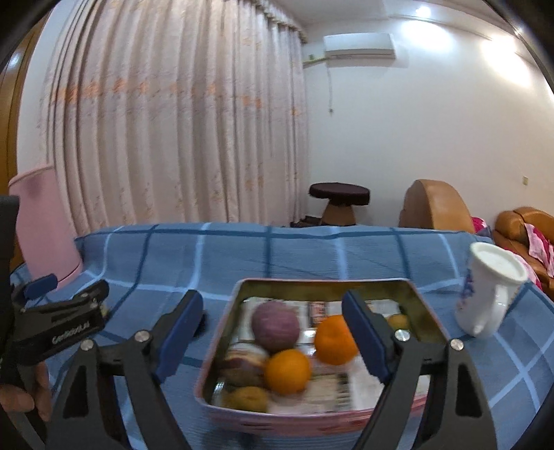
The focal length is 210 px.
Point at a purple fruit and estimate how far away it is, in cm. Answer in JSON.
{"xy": [275, 325], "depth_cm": 16.5}
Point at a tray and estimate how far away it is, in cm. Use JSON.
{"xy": [277, 417], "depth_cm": 8.9}
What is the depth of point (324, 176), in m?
2.442
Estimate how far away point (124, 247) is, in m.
0.318
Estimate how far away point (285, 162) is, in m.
2.061
